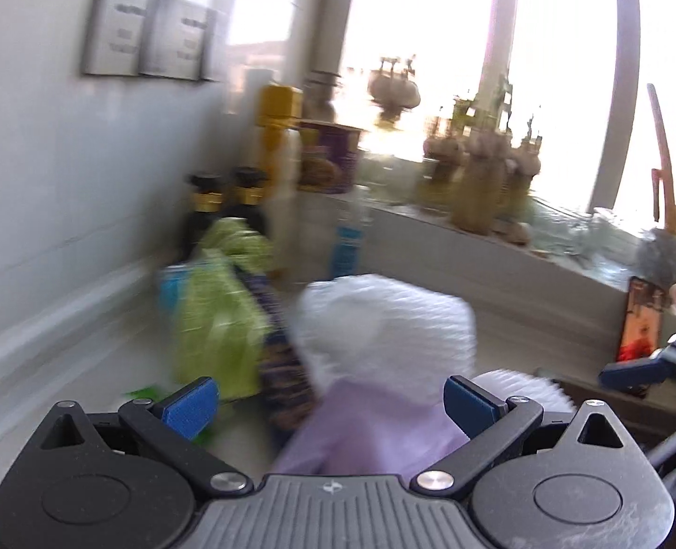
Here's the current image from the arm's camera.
The nearer to the camera, of pixel column 100, row 49 and pixel column 423, row 245, is pixel column 100, row 49.
Pixel column 160, row 271 lies at roughly 32.0 cm from the camera.
In this image, the depth of pixel column 352, row 243 is roughly 40.5 cm.
Pixel column 428, row 53 is more remote from the camera than pixel column 469, row 194 by 6.1 cm.
